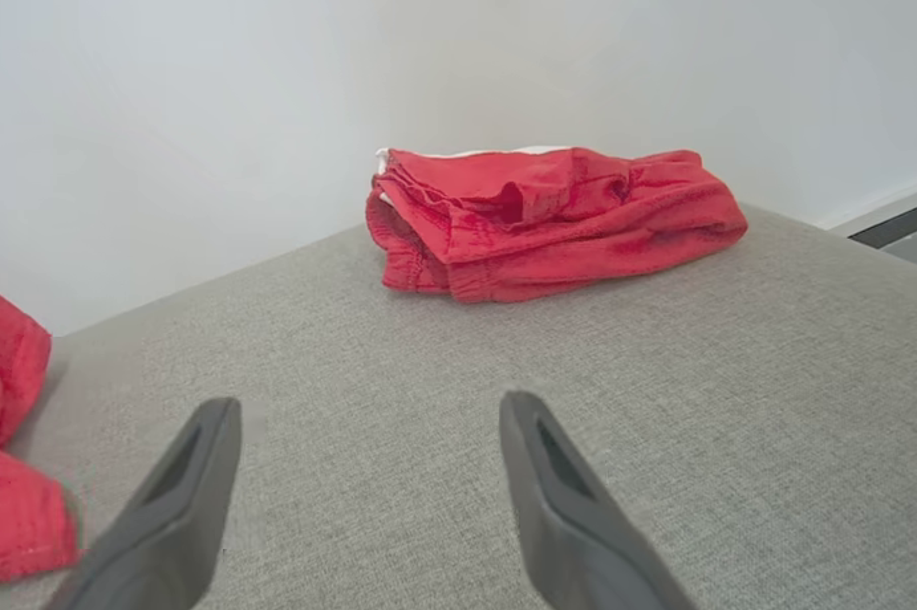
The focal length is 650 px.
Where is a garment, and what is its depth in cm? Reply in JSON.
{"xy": [502, 226], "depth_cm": 29.4}
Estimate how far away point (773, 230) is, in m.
0.327
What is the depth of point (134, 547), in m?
0.076
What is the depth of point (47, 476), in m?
0.278
